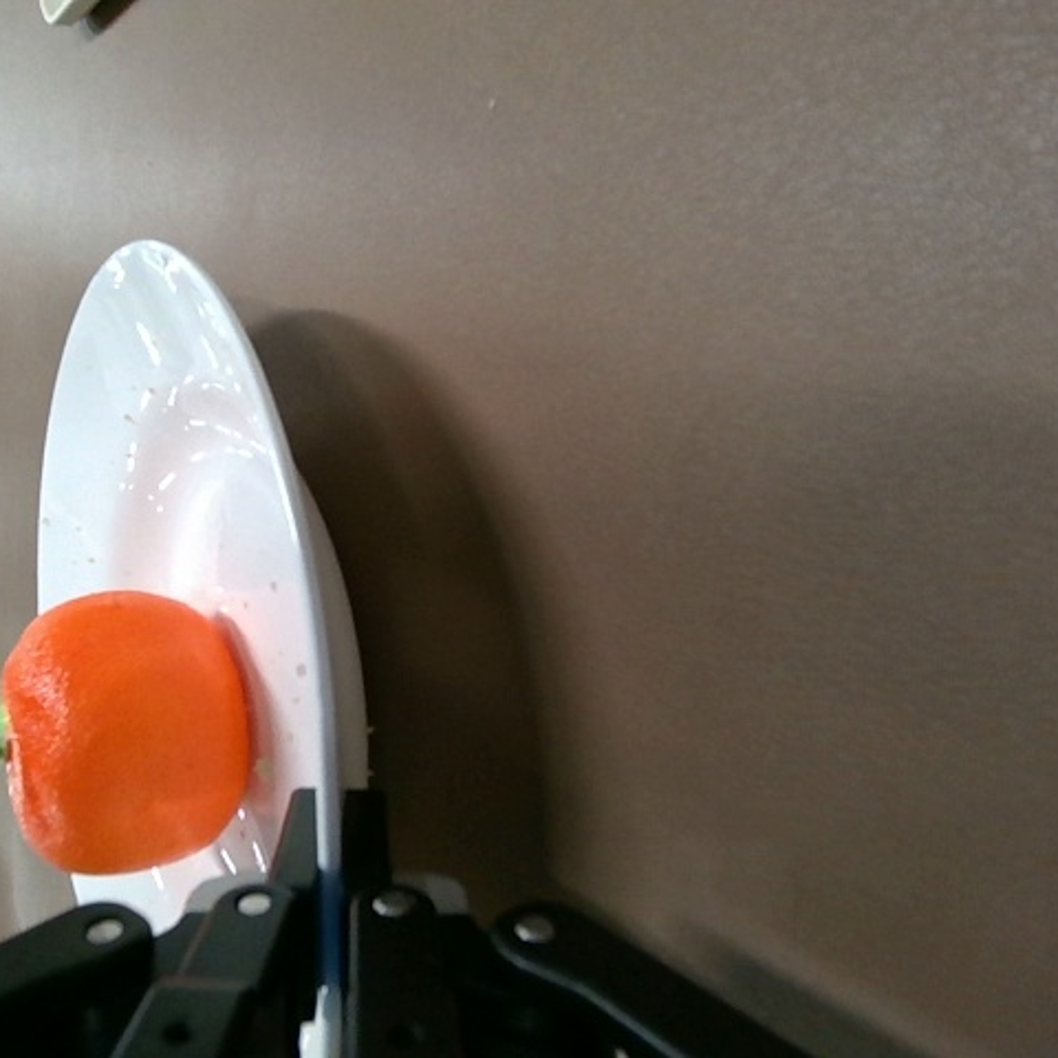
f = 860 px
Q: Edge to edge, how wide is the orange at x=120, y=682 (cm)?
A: ~5.6 centimeters.
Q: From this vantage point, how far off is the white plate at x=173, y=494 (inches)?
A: ~10.3 inches.
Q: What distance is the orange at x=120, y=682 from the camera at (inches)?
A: ~7.9 inches.
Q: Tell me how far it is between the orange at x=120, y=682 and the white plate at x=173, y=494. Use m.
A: ~0.077 meters.
